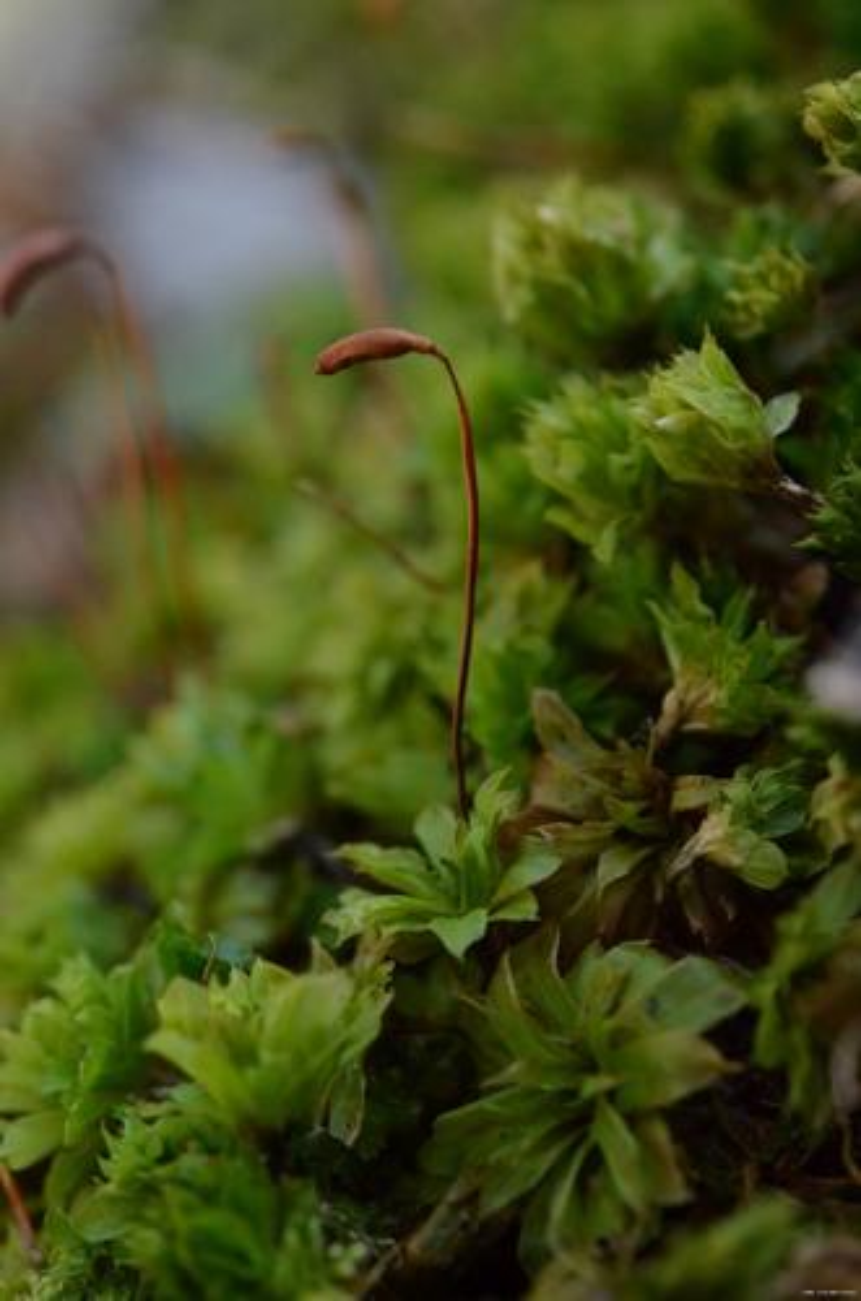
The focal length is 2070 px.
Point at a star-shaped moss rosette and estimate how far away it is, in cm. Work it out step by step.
Pixel: (583, 1088)
Opposite edges: (521, 1245), (662, 956)
Span in the image = √((662 − 521)² + (1245 − 956)²) = 322 px
Physical span ≈ 1.2 cm
Distance from the camera = focal length × physical span / span in the image = 2070 × 1.2 / 322 = 7.7 cm
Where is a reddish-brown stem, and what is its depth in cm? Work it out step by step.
Pixel: (425, 347)
Opposite edges: (388, 326), (466, 810)
Span in the image = √((466 − 388)² + (810 − 326)²) = 490 px
Physical span ≈ 2.1 cm
Distance from the camera = focal length × physical span / span in the image = 2070 × 2.1 / 490 = 8.9 cm
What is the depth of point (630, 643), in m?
0.095
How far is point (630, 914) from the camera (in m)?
0.085
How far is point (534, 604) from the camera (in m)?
0.100
